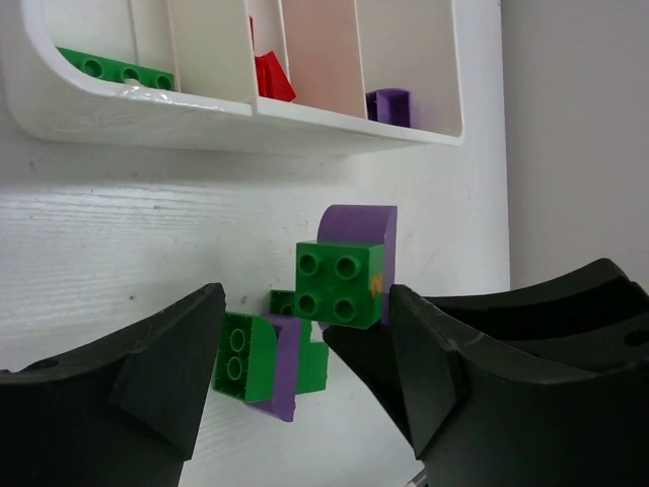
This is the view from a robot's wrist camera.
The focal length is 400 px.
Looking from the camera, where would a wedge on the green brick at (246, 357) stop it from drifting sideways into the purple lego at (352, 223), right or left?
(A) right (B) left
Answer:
(A) right
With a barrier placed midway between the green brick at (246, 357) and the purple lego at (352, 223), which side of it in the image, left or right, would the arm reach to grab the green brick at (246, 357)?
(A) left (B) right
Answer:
(A) left
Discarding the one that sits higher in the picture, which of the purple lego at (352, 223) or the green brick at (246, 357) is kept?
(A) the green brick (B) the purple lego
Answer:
(A) the green brick
